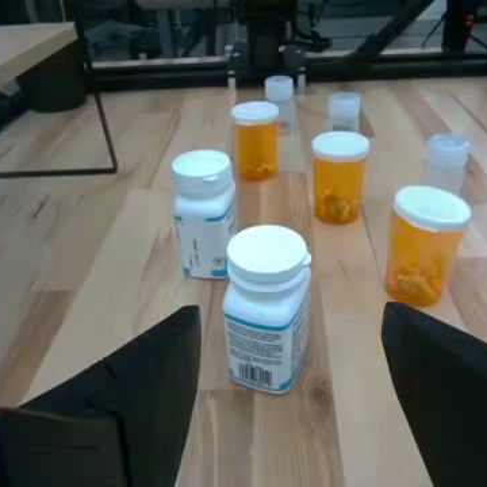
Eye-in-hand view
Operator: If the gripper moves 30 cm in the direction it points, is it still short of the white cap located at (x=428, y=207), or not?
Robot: No
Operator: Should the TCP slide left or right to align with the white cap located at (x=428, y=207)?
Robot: Right
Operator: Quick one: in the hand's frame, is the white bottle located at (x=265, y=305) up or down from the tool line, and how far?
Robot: Down by 4.2 cm
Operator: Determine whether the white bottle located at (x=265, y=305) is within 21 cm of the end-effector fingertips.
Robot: Yes
